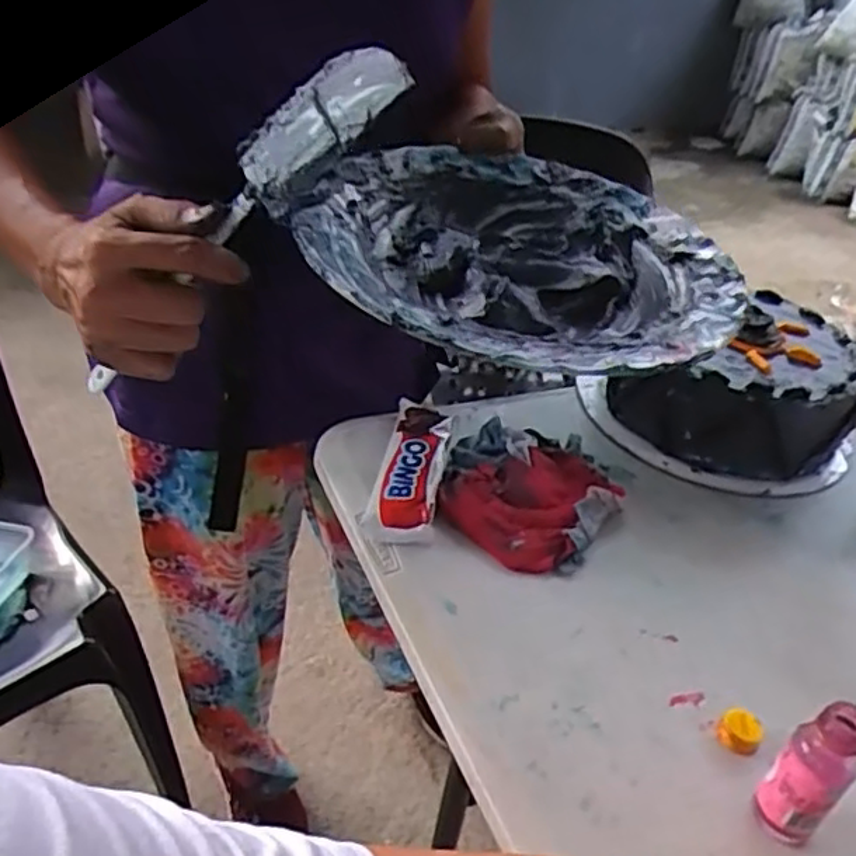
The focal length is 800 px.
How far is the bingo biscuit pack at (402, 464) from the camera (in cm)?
60.5
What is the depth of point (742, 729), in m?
0.443
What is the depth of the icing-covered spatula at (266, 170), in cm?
38.5
